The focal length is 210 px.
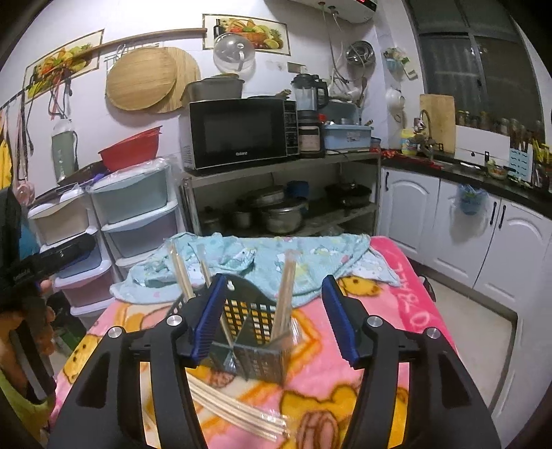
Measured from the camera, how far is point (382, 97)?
1.26 m

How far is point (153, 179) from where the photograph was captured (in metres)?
0.67

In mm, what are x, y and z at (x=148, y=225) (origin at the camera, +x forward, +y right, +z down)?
(724, -488, -8)

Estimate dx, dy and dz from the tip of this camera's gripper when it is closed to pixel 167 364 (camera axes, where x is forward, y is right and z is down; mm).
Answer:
(-76, -37, 9)

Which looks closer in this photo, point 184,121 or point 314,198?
point 184,121

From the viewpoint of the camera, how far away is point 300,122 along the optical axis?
0.91 metres

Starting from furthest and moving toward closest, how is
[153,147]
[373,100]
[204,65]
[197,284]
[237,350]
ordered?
1. [373,100]
2. [204,65]
3. [153,147]
4. [197,284]
5. [237,350]

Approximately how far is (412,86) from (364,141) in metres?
0.87

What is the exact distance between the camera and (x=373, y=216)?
138.8cm

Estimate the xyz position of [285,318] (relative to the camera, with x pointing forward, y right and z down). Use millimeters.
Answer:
(264, 15, 121)

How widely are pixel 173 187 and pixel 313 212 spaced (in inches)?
31.77

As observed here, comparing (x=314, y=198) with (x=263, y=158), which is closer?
(x=263, y=158)

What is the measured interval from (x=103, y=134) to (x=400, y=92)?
79.11 inches

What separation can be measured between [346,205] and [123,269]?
126.8cm

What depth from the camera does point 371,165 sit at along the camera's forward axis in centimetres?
129.9

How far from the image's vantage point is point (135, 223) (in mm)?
663

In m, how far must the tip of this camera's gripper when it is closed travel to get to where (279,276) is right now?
0.37

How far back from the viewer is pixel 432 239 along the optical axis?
41.49 inches

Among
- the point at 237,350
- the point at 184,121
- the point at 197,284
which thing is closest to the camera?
the point at 237,350

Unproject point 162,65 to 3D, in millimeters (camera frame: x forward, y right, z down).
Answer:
(723, -562, -813)

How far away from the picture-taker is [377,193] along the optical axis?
1.32m

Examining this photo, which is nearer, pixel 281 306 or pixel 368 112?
pixel 281 306

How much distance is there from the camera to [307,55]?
1117mm

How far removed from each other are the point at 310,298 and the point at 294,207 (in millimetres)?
590

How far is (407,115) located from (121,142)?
198.0cm

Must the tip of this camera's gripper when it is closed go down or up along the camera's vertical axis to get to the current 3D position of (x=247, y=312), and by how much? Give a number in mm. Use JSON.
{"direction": "down", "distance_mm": 91}

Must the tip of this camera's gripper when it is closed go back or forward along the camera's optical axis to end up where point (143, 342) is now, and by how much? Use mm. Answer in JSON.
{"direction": "back", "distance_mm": 65}
